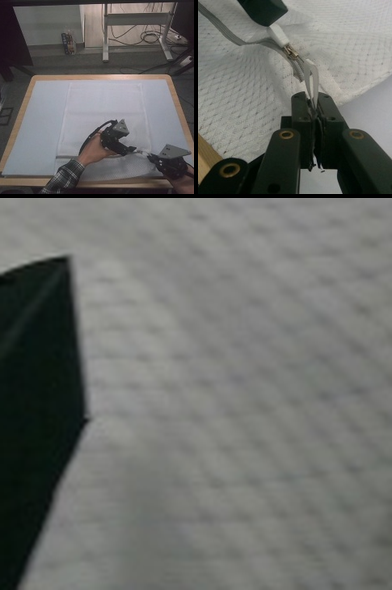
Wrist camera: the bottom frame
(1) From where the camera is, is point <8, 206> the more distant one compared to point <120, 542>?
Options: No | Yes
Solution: Yes
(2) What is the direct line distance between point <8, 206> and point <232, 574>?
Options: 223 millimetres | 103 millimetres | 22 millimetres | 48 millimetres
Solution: 103 millimetres
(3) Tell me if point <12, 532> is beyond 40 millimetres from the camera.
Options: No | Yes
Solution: Yes
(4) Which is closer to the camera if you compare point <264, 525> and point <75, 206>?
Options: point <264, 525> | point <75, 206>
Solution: point <264, 525>
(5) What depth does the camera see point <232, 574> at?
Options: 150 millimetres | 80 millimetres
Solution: 150 millimetres
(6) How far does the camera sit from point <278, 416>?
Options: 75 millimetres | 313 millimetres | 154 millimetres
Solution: 154 millimetres
